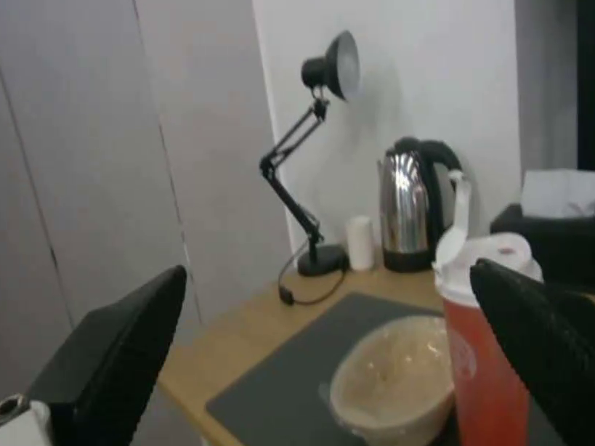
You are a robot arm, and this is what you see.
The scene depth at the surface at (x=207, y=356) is twenty-nine inches.
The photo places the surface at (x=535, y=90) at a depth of thirty inches.
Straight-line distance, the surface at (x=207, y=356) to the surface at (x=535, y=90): thirty-two inches.
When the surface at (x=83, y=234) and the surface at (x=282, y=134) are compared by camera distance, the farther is the surface at (x=282, y=134).
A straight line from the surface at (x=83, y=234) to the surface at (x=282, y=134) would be twenty-nine inches long.
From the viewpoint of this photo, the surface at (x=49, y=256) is forty-four inches away.
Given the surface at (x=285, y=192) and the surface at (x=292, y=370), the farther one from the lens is the surface at (x=285, y=192).
